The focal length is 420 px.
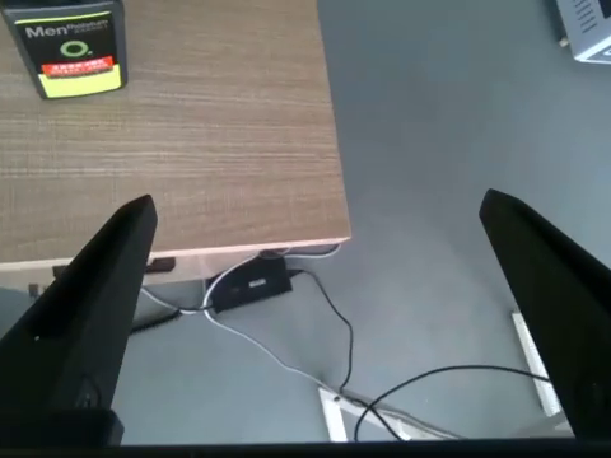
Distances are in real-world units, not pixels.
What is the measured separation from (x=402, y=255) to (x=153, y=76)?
105.6 centimetres

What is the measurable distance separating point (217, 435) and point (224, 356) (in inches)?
7.28

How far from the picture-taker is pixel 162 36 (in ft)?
1.118

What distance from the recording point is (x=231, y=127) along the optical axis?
1.149 feet

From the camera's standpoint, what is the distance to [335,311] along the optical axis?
1.165 meters

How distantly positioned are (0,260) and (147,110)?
15.1cm

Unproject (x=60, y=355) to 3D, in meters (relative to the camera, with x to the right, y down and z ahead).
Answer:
(-0.043, 0.022, 0.071)

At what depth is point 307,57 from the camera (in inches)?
15.44

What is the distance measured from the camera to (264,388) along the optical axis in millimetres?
1057

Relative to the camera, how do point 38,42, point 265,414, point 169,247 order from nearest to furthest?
1. point 38,42
2. point 169,247
3. point 265,414

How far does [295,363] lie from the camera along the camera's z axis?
1098 mm

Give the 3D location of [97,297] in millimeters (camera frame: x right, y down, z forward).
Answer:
(-43, 14, 84)

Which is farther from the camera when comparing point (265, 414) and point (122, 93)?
point (265, 414)

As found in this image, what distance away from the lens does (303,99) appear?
1.253 ft

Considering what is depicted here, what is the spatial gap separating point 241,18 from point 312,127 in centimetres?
11.7

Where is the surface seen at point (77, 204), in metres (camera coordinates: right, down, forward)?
(-0.165, -0.018, 0.293)

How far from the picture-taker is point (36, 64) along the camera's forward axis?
25.1cm

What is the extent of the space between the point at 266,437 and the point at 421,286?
619 millimetres

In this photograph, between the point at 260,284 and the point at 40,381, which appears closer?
the point at 40,381

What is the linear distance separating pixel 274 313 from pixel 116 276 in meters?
1.027

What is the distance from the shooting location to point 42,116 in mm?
294

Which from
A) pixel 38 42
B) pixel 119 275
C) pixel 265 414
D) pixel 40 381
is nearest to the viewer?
pixel 40 381

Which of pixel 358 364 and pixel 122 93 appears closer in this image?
pixel 122 93
